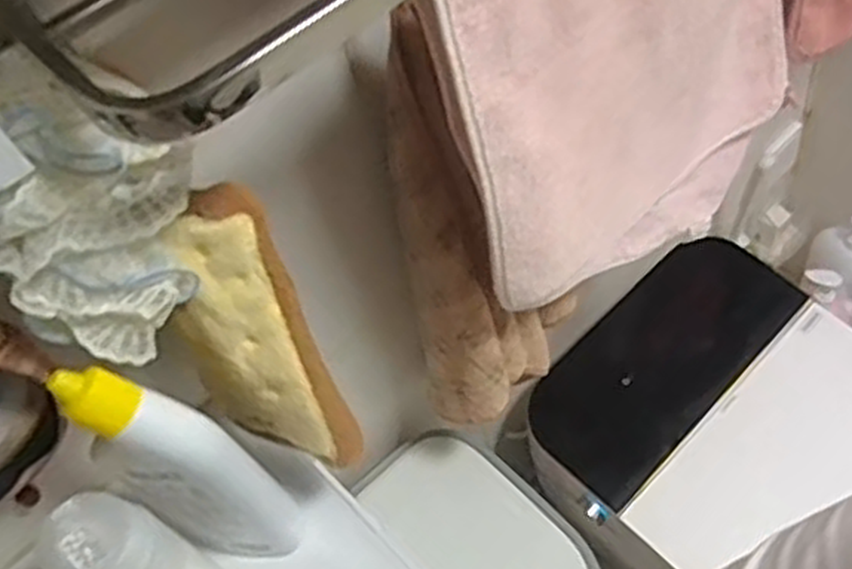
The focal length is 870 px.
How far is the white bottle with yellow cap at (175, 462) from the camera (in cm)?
54.4
